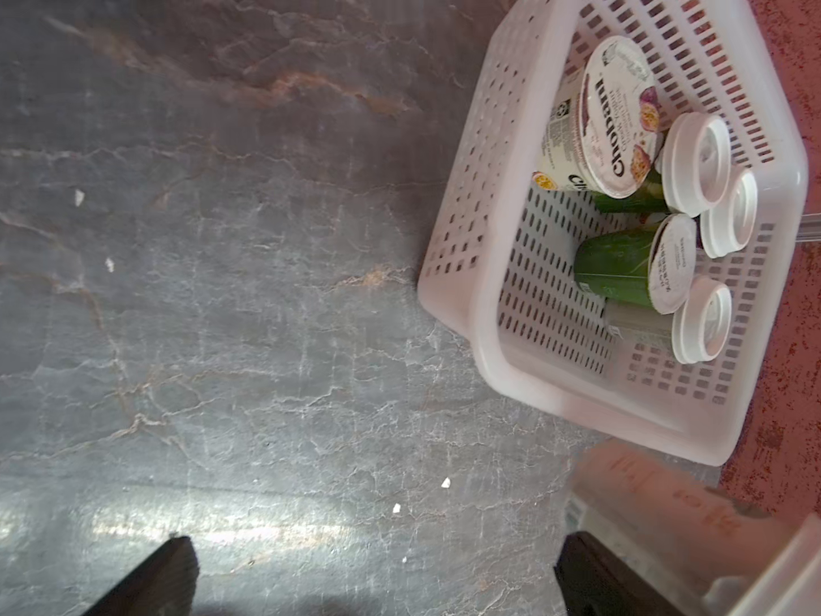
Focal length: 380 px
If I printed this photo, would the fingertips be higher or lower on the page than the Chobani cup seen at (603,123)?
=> Lower
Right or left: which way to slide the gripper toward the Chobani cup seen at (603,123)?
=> Right
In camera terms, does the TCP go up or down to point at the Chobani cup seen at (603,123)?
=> Up
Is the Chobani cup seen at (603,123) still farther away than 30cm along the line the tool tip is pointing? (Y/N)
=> N
